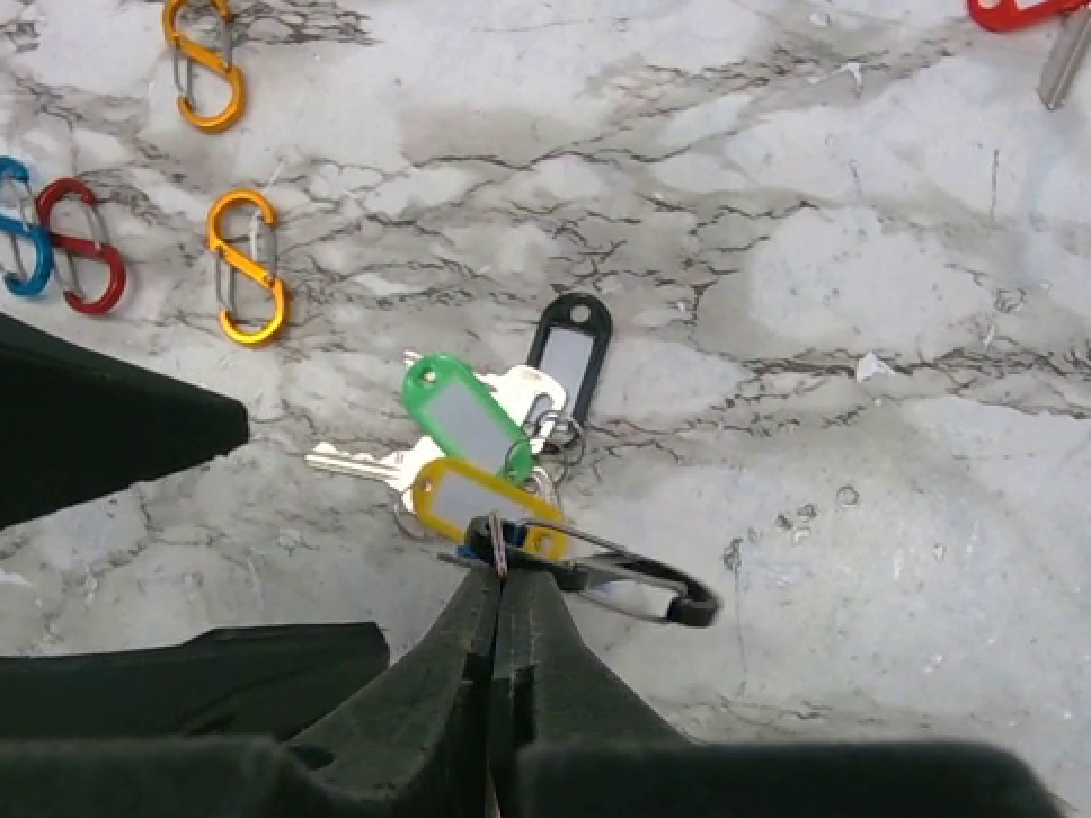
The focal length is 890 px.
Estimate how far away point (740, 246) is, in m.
0.261
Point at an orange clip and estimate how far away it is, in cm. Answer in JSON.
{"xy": [264, 276], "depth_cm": 27.6}
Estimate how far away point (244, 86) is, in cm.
29.1
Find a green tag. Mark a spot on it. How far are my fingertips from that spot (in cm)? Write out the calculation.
Where the fingertips would meet: pixel (506, 586), depth ≈ 14.9 cm
Green tag: pixel (449, 404), depth ≈ 26.3 cm
Forward = object depth − fingertip depth = 26.3 − 14.9 = 11.4 cm
Right of the fingertips ≈ -2.2 cm
Down from the fingertips ≈ -4.0 cm
Straight-line distance = √(forward² + right² + down²) = √(11.4² + (-2.2)² + (-4.0)²) = 12.3 cm
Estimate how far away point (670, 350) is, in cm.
26.0
